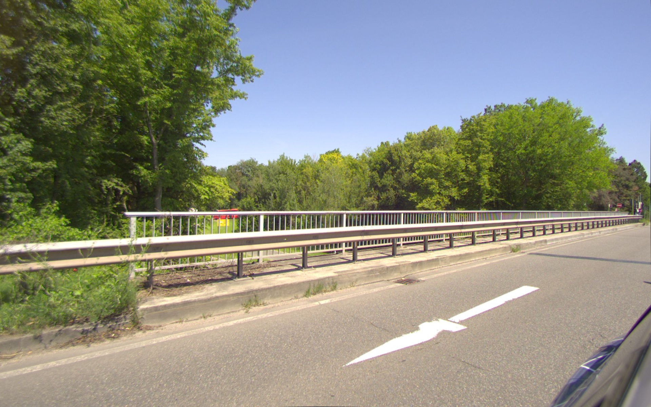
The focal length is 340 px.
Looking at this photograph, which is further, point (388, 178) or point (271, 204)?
point (271, 204)

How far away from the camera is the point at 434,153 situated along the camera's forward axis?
37.7 m

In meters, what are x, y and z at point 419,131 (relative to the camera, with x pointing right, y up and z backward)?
(15.44, 10.31, -52.55)

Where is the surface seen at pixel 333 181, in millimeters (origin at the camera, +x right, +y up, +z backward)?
(1825, 2497, -49115)

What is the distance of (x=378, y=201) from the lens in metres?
49.6

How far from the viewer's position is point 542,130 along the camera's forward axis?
119ft

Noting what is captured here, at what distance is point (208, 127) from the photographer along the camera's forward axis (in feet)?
52.2

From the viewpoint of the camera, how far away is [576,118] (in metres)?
37.7

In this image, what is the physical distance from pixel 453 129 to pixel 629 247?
131ft

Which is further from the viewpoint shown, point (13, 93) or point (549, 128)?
point (549, 128)

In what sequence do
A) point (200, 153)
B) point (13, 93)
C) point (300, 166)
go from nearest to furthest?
point (13, 93)
point (200, 153)
point (300, 166)

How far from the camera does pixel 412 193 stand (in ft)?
123

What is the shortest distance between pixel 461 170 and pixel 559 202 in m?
13.6

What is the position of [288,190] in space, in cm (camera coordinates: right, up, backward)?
(-651, 184, -6789)

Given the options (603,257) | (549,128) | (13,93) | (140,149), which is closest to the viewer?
(13,93)

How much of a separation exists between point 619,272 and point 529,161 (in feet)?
127

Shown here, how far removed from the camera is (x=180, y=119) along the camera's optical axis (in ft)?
45.1

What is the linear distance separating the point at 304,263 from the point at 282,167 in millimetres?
35223

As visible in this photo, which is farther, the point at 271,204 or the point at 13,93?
the point at 271,204

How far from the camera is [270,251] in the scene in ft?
21.5

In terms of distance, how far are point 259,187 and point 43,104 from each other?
62685 millimetres

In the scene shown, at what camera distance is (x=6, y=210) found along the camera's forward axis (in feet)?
23.6

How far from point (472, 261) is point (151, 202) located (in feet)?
45.0
